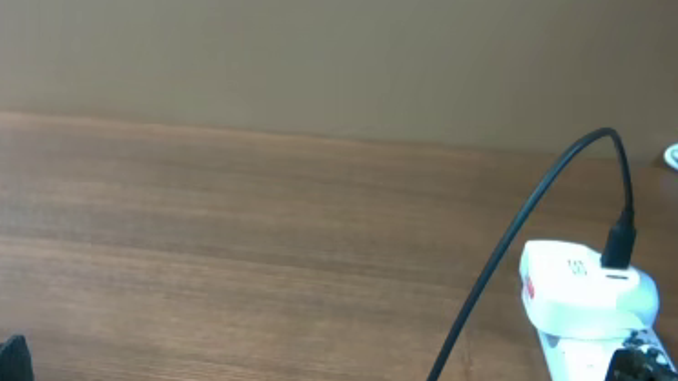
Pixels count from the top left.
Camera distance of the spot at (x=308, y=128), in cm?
63.7

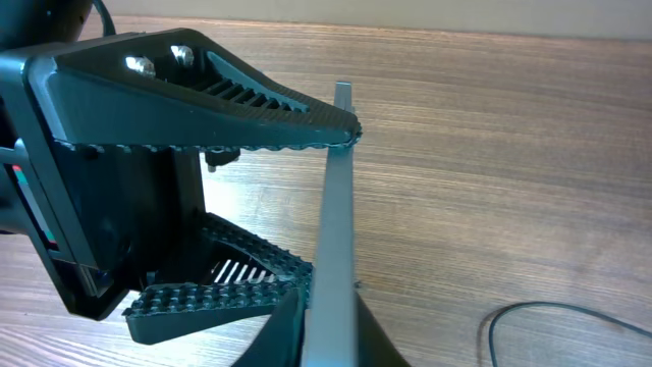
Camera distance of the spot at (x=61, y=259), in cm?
11.6

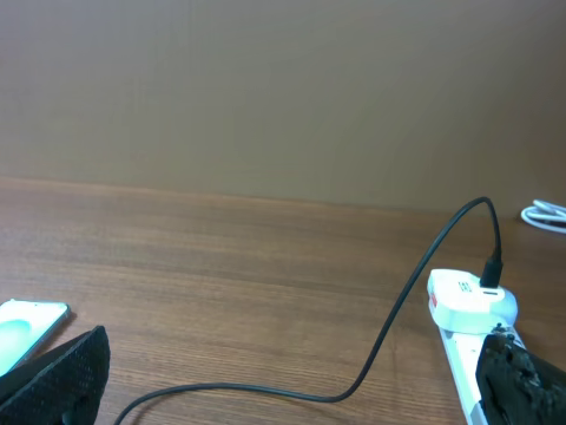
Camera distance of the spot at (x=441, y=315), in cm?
33.4

